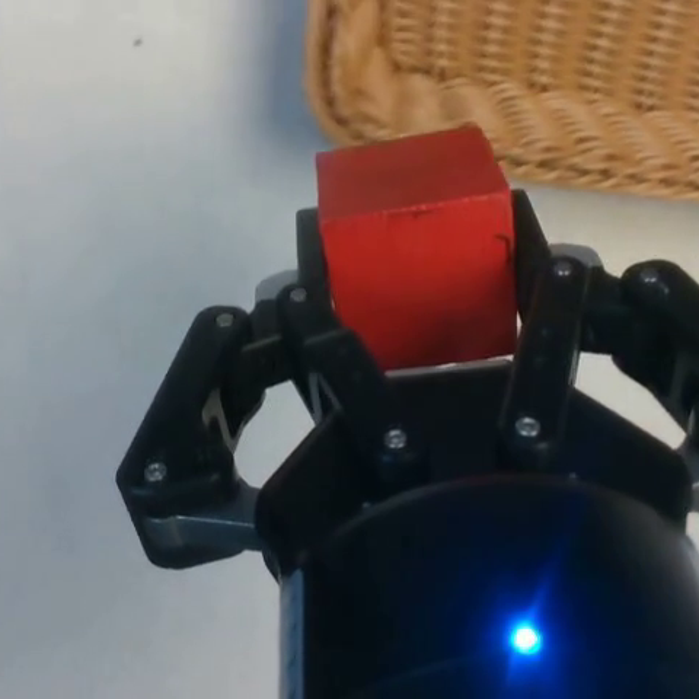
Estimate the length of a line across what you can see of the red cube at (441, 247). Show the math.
Physical span: about 4.1 cm
Opposite edges: (326, 267), (514, 235)
Span in the image = sqrt((514 - 326)^2 + (267 - 235)^2) = 191 px
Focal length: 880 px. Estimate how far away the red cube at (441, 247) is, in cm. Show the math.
Depth = focal length * physical span / span in the image = 880 * 4.1 / 191 = 18.9 cm
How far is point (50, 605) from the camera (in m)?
0.51
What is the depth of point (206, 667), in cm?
53.8
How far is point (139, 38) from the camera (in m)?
0.39
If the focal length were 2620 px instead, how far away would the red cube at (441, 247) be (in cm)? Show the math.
Depth = focal length * physical span / span in the image = 2620 * 4.1 / 191 = 56.2 cm
